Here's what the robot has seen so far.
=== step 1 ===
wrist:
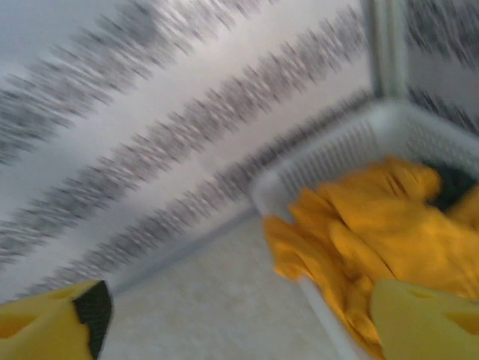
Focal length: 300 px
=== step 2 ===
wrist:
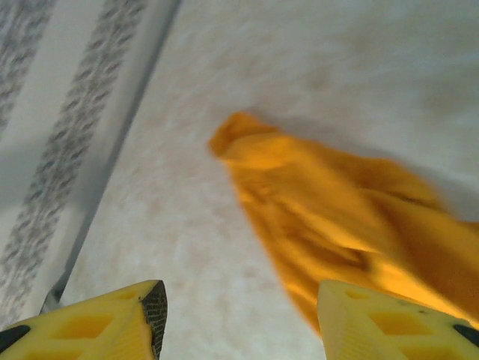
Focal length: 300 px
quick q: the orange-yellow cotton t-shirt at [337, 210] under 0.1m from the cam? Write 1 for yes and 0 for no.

0

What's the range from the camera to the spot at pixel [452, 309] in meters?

about 0.19m

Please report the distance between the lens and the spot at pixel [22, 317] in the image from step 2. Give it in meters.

about 0.58m

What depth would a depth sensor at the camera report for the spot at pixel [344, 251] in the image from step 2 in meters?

about 0.26m

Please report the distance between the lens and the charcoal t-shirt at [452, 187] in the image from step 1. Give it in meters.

about 0.35m

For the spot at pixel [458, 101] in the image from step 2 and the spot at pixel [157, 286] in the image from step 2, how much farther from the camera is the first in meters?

about 0.17m

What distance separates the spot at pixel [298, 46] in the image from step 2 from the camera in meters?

about 0.37m

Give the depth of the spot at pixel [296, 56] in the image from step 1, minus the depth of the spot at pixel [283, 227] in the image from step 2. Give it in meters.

0.11m

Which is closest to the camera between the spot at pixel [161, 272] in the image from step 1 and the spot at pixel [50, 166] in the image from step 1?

the spot at pixel [50, 166] in the image from step 1

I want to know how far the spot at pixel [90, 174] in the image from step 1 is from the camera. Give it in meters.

about 0.43m

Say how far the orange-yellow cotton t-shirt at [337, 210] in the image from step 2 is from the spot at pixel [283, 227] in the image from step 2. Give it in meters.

about 0.07m

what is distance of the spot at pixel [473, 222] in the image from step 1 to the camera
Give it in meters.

about 0.31m

